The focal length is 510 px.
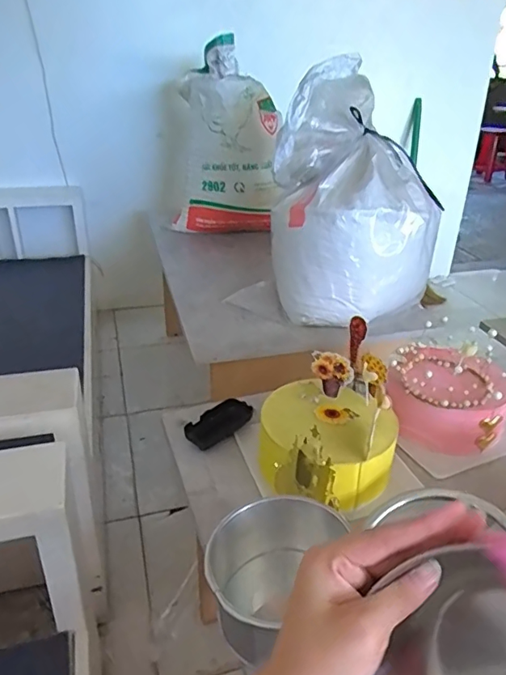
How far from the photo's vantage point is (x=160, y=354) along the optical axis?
1.99 meters

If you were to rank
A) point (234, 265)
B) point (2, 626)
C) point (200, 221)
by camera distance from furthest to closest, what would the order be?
point (200, 221) → point (234, 265) → point (2, 626)

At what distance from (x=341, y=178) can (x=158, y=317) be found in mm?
1122

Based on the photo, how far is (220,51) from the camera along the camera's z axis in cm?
154.7

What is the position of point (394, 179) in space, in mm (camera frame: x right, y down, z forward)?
(289, -324, 1042)

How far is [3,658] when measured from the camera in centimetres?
64.8

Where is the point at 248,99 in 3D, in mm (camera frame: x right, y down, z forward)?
(-13, -676, 1442)

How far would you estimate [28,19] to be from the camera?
165.9 cm

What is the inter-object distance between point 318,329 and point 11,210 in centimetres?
128.0

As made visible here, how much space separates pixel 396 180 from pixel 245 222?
646 mm

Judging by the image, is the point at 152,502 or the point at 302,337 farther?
the point at 152,502

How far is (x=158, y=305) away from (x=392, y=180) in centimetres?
116.8

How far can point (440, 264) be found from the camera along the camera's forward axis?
254.1 centimetres

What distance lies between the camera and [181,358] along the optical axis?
199.6cm

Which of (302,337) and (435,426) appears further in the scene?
(302,337)

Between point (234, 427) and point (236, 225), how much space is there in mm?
973

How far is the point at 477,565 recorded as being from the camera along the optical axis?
29.8 cm

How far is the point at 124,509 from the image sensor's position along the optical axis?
4.124 ft

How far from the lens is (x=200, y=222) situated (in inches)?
62.84

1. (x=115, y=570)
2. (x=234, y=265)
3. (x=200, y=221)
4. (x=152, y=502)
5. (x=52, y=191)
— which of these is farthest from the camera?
(x=52, y=191)

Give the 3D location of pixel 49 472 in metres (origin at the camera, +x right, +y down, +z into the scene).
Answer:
(-0.244, 0.161, 0.610)

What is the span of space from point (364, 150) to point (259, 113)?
489mm

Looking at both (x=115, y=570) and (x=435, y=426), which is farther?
(x=115, y=570)
